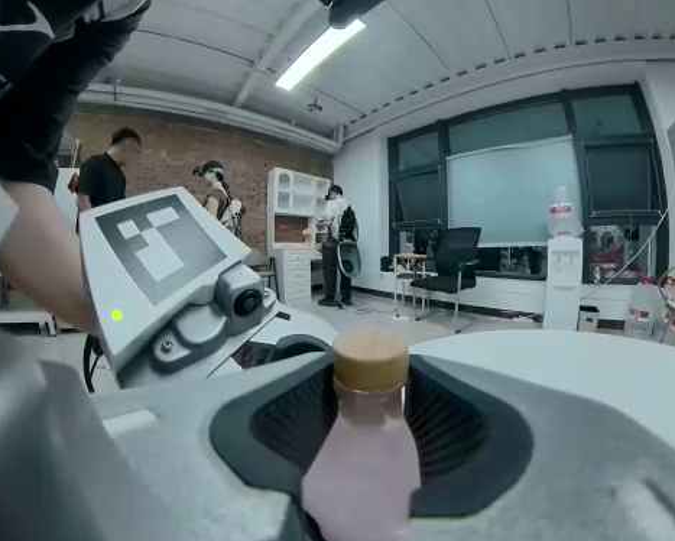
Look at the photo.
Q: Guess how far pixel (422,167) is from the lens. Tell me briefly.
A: Looks like 8.8 ft.
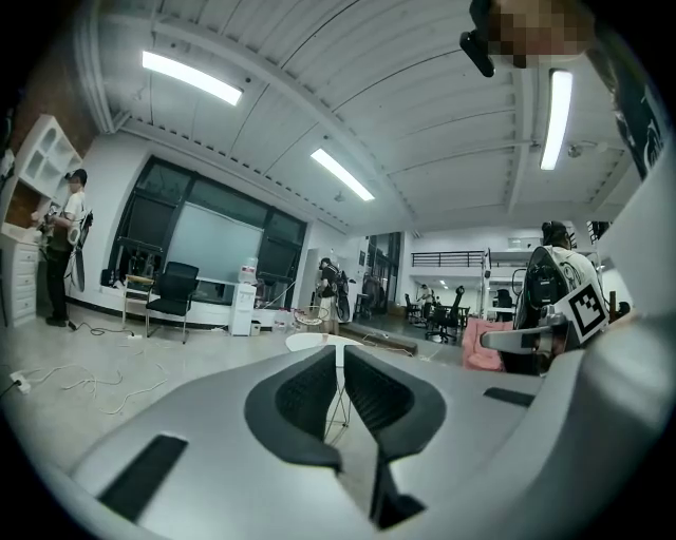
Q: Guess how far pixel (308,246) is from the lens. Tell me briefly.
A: Looks like 11.7 ft.
